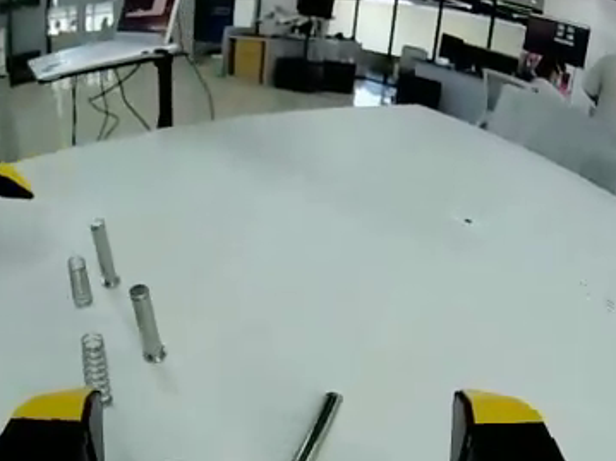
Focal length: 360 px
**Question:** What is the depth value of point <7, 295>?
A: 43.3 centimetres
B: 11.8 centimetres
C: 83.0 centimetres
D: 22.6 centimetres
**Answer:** D

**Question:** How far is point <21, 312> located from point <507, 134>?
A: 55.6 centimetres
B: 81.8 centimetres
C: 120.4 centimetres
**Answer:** C

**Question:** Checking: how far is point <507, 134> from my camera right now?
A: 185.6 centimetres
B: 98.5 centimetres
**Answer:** B

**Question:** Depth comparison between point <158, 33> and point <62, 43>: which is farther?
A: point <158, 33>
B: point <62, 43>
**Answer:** B

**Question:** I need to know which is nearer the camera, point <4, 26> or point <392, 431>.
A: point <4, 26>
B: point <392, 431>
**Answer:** B

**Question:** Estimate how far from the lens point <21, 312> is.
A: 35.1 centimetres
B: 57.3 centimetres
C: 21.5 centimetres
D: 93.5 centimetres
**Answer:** C

